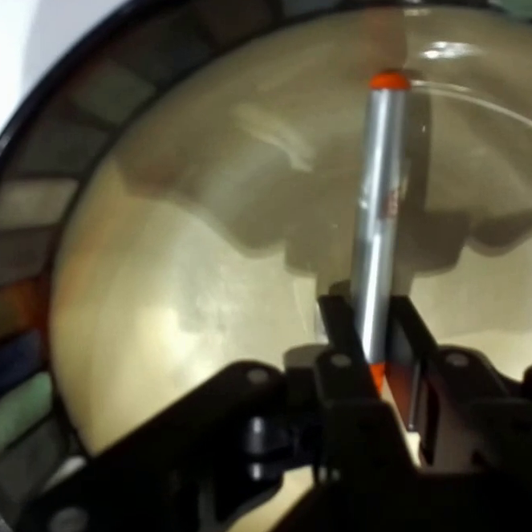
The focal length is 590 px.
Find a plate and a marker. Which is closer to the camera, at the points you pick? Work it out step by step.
Plate: pixel (15, 249), depth ≈ 12.4 cm
Marker: pixel (378, 189), depth ≈ 15.0 cm
Comparison: 12.4 < 15.0
Closer to the camera: plate
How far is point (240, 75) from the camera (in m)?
0.14
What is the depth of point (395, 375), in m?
0.15
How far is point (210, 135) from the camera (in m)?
0.15
